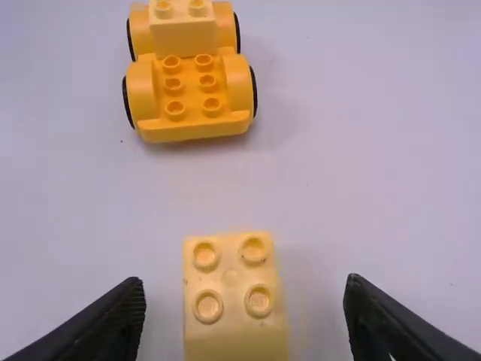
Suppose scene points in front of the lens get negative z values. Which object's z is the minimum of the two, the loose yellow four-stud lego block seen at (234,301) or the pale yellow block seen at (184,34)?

the pale yellow block

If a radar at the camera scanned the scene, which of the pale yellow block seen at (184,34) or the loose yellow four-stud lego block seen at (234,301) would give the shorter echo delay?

the loose yellow four-stud lego block

